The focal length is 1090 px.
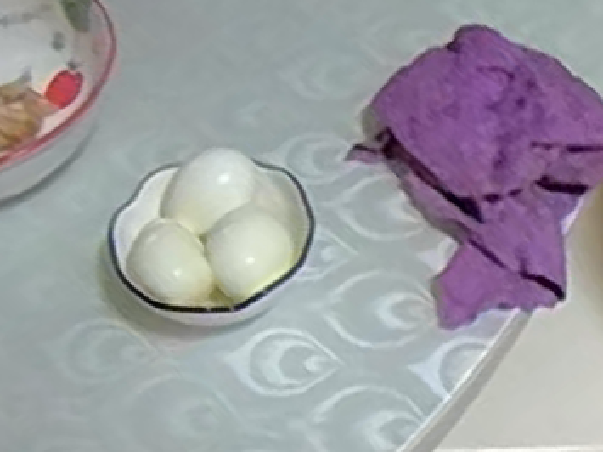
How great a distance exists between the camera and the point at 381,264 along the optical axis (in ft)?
1.891

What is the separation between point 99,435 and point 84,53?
0.836 feet

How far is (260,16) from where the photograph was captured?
727mm

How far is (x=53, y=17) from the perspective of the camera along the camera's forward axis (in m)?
0.671

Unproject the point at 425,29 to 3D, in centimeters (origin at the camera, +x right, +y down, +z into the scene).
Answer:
(8.0, -12.6, 69.9)

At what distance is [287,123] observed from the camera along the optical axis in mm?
656

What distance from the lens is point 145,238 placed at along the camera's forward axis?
54.6cm

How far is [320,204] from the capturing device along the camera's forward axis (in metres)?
0.610

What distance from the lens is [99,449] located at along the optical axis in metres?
0.517

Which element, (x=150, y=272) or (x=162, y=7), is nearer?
(x=150, y=272)

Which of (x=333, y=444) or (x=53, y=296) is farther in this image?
(x=53, y=296)

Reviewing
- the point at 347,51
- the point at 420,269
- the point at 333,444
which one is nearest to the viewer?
the point at 333,444

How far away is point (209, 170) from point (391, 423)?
157 millimetres

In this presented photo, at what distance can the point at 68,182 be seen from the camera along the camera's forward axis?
64.0 centimetres

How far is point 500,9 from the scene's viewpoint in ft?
2.322

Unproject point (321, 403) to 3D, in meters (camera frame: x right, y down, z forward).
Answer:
(0.010, 0.086, 0.527)

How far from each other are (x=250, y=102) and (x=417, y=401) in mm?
235

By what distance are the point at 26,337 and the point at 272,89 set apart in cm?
21.9

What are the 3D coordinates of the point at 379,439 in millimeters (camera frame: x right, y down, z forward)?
(37, 100, 514)

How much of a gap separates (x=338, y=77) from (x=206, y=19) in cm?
11.3

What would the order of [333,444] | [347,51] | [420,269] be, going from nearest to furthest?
1. [333,444]
2. [420,269]
3. [347,51]
